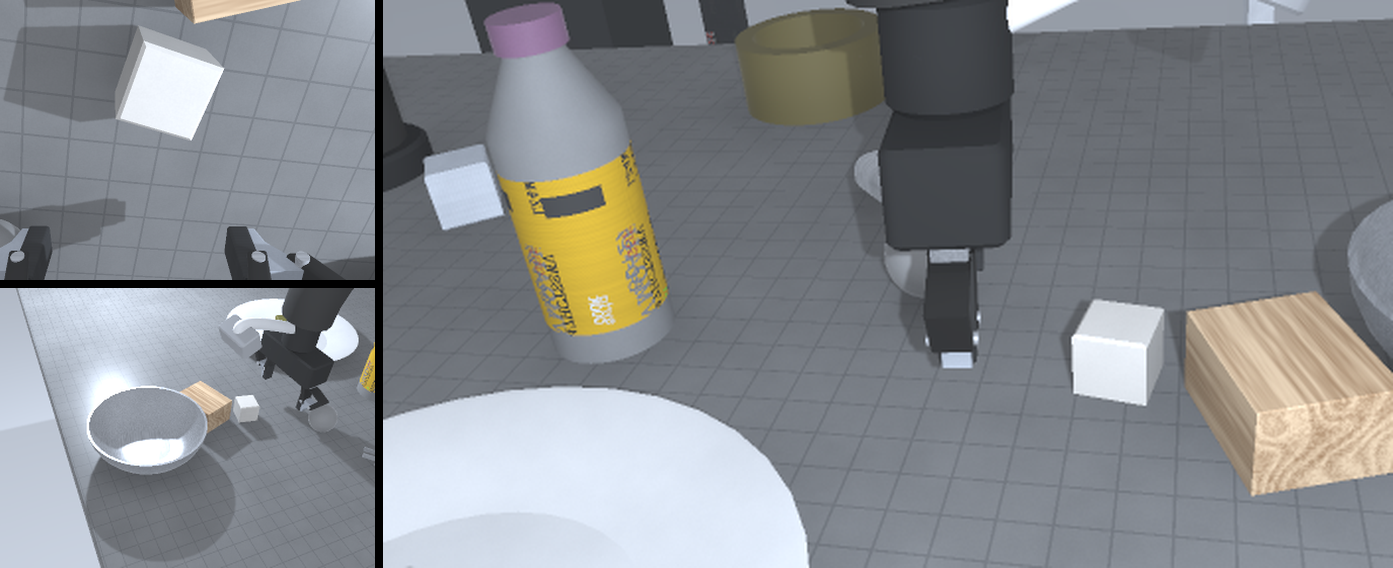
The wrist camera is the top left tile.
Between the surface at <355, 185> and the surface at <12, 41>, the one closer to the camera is the surface at <12, 41>.
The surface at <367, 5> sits 6 in from the camera.
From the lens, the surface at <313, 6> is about 6 in away.
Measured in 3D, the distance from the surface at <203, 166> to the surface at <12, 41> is 4 in.
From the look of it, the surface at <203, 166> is 7 in from the camera.
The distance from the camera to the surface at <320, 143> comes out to 7 in.
